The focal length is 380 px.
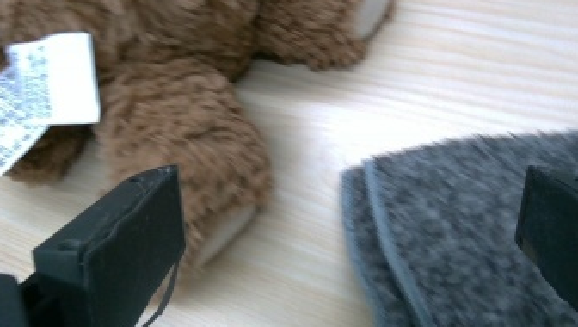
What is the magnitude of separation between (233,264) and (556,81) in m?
0.20

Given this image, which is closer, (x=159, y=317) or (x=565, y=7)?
(x=159, y=317)

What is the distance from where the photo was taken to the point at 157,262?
0.271ft

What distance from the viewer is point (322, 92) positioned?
0.22 meters

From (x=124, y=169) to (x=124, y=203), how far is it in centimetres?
8.8

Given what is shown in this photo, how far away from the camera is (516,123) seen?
18.9 centimetres

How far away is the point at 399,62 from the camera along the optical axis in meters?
0.22

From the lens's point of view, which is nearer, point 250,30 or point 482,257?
point 482,257

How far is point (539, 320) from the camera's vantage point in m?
0.13

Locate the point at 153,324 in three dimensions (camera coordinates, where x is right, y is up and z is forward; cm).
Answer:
(-6.2, -7.5, 18.1)

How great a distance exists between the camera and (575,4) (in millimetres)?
214

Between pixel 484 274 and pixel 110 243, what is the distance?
14.0 cm

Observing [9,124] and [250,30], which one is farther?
[250,30]

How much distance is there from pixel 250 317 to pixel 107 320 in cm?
11.7

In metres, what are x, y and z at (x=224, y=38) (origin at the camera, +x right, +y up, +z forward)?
(-0.032, 0.063, 0.189)

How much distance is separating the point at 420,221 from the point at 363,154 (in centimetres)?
5.1

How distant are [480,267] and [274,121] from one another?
0.427ft

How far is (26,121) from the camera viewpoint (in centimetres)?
17.0

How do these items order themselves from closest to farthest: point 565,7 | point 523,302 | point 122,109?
point 523,302
point 122,109
point 565,7

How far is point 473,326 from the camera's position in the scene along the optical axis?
140 millimetres

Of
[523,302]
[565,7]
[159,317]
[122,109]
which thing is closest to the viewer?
[523,302]

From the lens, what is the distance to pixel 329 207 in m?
0.19

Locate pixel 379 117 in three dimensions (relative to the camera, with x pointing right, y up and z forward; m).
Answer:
(0.051, 0.026, 0.206)
